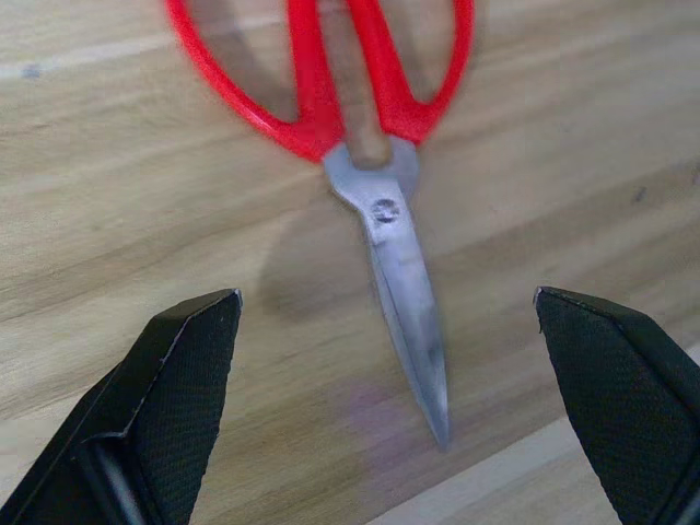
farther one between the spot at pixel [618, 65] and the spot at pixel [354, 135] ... spot at pixel [618, 65]
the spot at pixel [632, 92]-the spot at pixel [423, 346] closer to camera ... spot at pixel [423, 346]
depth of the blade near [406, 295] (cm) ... 12.0
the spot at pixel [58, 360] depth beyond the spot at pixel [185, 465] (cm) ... 3.4
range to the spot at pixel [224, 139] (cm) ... 11.7
